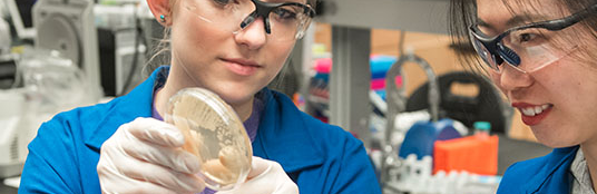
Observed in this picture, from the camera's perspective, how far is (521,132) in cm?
547

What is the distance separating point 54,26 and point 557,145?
225cm

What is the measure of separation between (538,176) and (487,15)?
293 mm

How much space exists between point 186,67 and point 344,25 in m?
1.17

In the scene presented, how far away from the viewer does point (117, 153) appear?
1072 mm

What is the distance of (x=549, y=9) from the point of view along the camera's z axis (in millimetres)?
1070

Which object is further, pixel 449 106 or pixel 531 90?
pixel 449 106

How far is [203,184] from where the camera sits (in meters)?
1.05

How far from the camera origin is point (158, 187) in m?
1.04

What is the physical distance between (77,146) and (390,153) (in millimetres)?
1319

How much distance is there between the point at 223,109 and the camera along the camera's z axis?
102 centimetres

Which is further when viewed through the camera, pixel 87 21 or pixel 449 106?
pixel 449 106

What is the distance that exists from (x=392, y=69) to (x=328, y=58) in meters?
0.97

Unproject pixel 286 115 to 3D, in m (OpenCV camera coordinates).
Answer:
(-0.02, 0.02, 1.37)

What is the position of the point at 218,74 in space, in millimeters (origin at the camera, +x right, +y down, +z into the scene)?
(-96, -28, 1212)

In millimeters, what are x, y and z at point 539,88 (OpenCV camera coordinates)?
(257, -9, 1085)

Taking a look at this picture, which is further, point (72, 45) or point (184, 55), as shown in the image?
point (72, 45)

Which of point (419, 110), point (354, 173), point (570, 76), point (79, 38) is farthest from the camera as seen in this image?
point (419, 110)

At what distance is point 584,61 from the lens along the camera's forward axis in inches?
41.8

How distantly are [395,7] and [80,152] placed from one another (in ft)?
3.63

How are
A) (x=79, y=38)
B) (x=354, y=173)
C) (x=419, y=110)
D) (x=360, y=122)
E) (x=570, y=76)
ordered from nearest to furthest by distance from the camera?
(x=570, y=76) → (x=354, y=173) → (x=360, y=122) → (x=79, y=38) → (x=419, y=110)

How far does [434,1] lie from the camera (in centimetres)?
216

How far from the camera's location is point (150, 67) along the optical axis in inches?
62.7
